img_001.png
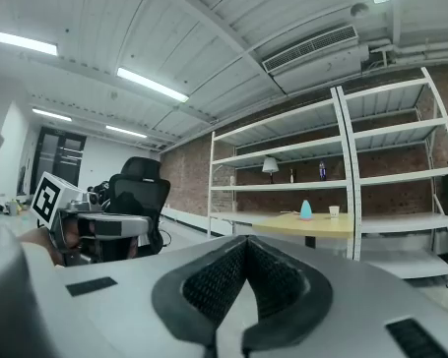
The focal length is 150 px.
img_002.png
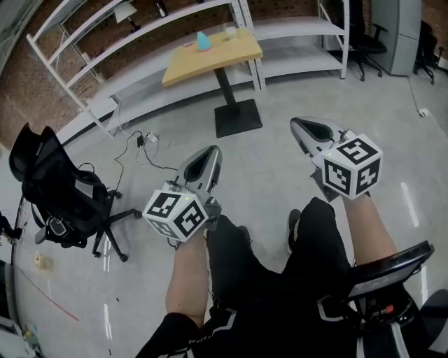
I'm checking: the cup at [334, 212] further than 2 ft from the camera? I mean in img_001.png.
Yep
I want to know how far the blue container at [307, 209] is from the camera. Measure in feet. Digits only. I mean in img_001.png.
3.1
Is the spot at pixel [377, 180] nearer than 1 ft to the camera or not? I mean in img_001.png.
Nope
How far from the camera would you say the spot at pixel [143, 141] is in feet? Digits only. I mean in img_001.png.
17.0
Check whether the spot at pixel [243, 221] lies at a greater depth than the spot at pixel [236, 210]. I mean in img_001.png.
Nope
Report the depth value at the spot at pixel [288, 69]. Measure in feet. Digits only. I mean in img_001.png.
5.2
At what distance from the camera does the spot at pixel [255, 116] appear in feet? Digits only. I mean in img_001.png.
9.0
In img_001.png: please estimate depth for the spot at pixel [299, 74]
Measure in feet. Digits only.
5.2
